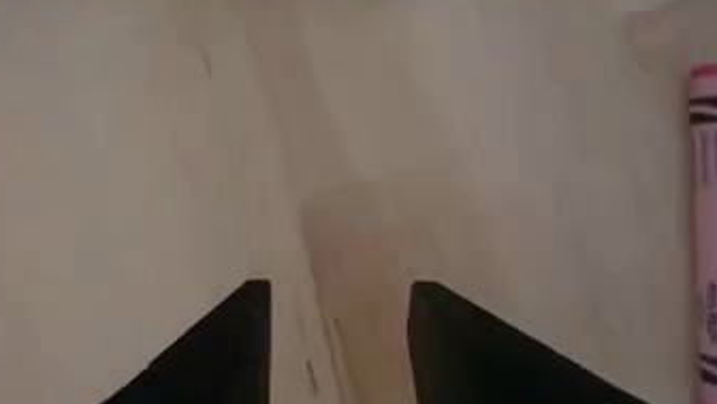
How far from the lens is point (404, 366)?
7.14 inches

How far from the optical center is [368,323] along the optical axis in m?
0.183

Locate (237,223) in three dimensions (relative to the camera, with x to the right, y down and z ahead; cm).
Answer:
(-3.4, 0.6, 18.9)

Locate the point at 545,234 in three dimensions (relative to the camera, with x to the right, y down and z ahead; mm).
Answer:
(46, 8, 180)

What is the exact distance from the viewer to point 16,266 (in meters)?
0.196

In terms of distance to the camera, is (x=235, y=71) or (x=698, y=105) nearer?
(x=698, y=105)

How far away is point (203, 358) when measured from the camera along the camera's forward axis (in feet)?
0.245

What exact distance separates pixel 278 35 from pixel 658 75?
98 millimetres

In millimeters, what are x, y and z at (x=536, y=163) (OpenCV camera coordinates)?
(45, -10, 181)

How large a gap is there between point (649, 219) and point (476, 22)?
6.6 cm

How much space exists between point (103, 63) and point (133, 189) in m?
0.039

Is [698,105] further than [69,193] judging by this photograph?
No

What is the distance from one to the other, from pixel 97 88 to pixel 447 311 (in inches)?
5.61

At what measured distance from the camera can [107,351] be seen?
0.191m

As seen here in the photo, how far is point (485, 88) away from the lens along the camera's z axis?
184 millimetres

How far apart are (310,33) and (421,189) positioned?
0.173ft

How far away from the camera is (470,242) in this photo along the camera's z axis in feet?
0.596

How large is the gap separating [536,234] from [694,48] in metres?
0.060

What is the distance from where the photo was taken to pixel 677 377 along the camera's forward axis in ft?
0.570

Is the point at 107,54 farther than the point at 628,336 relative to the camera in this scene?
Yes

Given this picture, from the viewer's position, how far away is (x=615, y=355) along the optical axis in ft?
0.576
